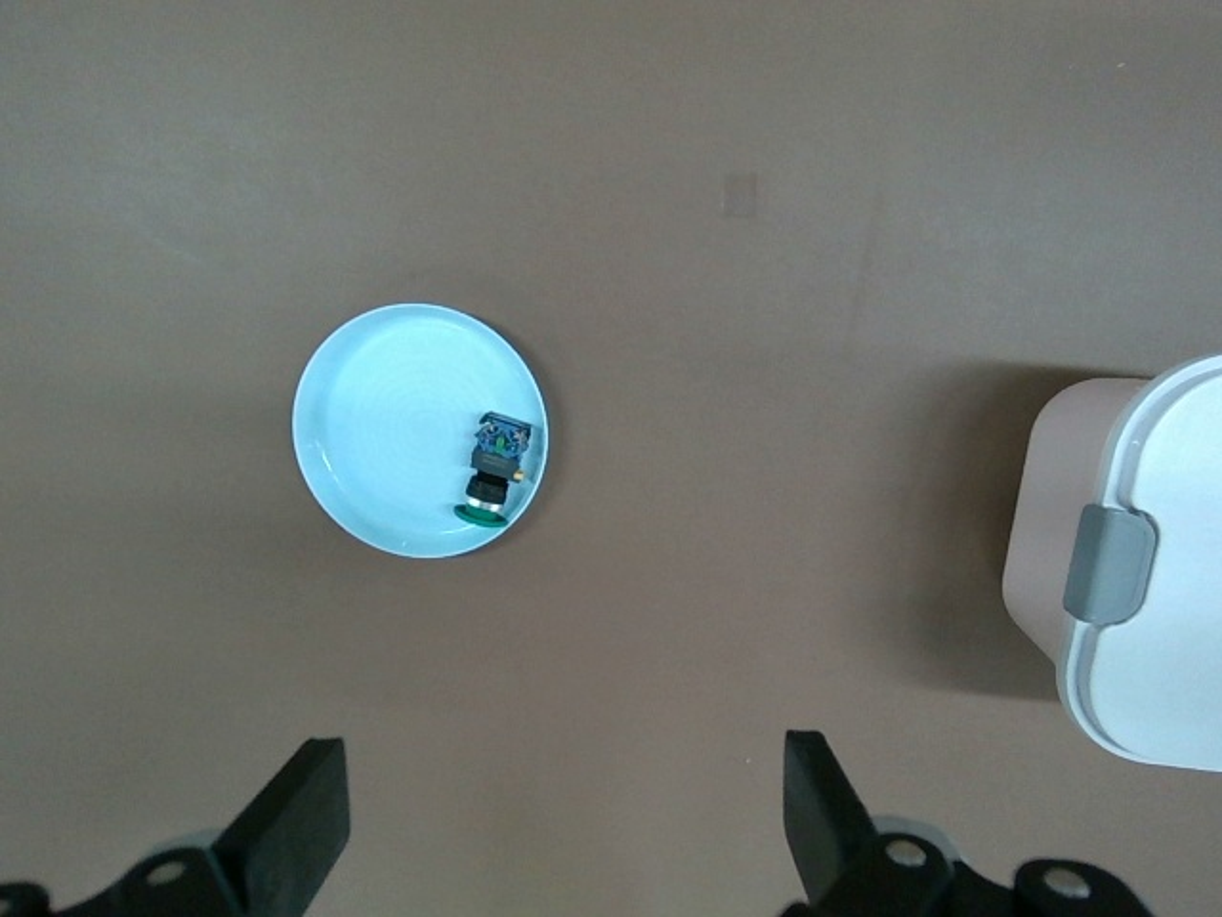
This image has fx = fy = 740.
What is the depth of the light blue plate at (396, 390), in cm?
53.0
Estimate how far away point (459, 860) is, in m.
0.614
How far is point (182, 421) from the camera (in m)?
0.547
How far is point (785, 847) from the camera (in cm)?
60.2
